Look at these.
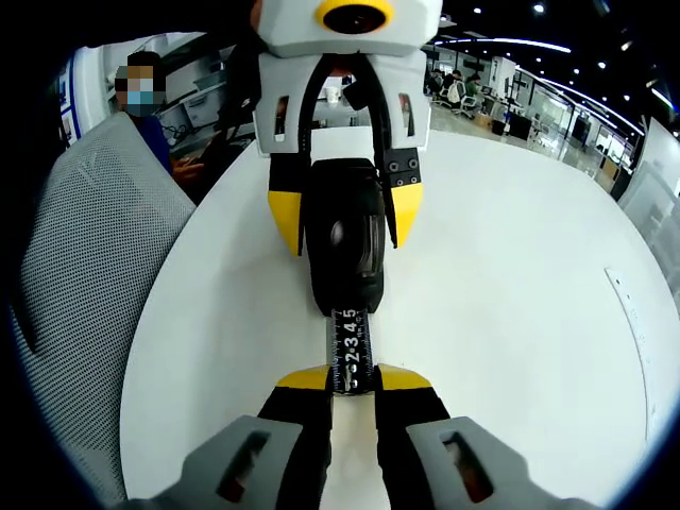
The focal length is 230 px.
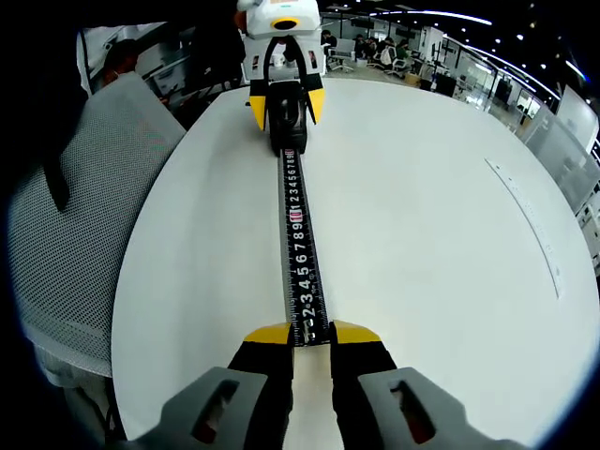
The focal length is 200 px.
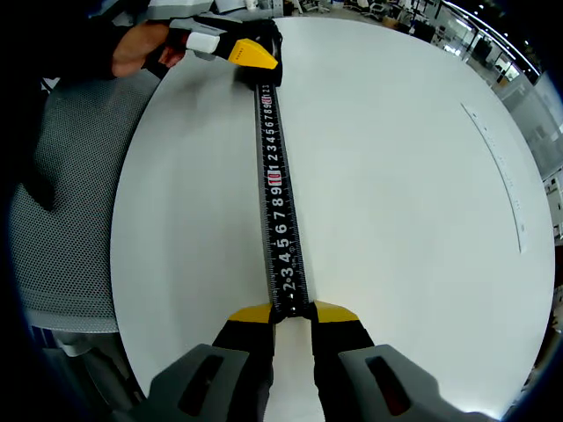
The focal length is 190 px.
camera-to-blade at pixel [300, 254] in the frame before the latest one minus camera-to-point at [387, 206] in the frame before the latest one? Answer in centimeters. About -4.6cm
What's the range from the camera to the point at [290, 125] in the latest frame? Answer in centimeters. About 16.9cm
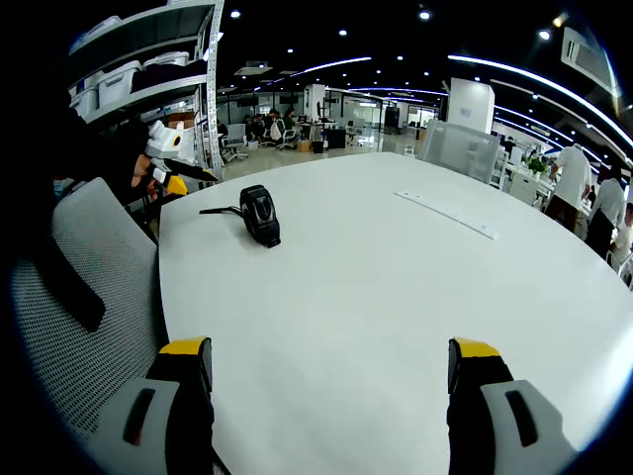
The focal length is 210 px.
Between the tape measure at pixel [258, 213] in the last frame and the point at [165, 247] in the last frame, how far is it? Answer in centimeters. About 22.4cm
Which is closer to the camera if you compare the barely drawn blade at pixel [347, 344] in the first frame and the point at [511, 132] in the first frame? The barely drawn blade at pixel [347, 344] in the first frame
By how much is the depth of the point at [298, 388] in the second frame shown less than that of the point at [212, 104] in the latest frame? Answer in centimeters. 73.1cm
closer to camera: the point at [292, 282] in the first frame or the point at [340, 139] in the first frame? The point at [292, 282] in the first frame
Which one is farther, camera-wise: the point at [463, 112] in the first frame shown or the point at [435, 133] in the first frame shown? The point at [463, 112] in the first frame shown
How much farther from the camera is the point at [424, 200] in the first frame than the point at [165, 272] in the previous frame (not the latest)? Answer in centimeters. 10.9cm
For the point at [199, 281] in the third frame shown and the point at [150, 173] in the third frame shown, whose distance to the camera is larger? The point at [150, 173] in the third frame shown
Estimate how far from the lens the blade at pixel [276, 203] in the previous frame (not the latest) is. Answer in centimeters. About 12.6cm
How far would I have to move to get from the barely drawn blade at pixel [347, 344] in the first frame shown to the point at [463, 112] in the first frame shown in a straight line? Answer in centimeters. About 498.1cm
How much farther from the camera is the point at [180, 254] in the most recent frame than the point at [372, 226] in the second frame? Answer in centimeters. 14.6cm
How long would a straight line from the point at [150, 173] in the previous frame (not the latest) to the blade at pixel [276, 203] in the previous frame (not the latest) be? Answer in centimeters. About 15.7cm
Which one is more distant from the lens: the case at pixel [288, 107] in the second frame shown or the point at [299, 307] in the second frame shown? The case at pixel [288, 107] in the second frame shown
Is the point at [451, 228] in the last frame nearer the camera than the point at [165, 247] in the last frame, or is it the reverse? The point at [165, 247] in the last frame
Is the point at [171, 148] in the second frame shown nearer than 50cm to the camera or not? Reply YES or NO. YES
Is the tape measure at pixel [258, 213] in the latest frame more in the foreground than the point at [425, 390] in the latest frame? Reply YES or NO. NO
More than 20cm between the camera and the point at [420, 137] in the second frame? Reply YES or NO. YES
